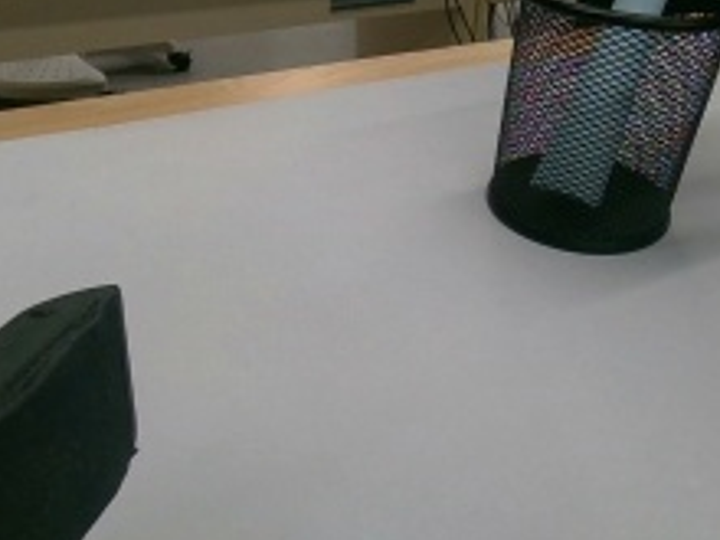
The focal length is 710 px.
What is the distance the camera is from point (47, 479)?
7.1cm

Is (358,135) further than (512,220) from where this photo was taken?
Yes

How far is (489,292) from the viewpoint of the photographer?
273 mm

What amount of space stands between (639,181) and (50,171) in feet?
0.880

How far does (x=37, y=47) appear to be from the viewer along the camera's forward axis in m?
1.309

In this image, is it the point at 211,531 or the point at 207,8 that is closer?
the point at 211,531

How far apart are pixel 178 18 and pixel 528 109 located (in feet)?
4.132

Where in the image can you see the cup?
[597, 126]

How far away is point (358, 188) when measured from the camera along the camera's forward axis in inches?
13.31

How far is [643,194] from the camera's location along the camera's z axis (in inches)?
11.31

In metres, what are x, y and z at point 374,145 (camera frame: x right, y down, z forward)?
(0.008, -0.066, 0.376)

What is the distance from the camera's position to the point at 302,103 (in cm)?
42.0

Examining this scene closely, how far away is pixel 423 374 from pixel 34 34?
1304 millimetres

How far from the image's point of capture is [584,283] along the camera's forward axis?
0.280m

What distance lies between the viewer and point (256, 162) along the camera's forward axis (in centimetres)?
35.8

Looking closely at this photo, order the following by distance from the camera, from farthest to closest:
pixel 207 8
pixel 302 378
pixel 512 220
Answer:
pixel 207 8
pixel 512 220
pixel 302 378

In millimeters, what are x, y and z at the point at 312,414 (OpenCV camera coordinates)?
(-15, 45, 220)

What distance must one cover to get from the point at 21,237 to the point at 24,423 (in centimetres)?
25.7
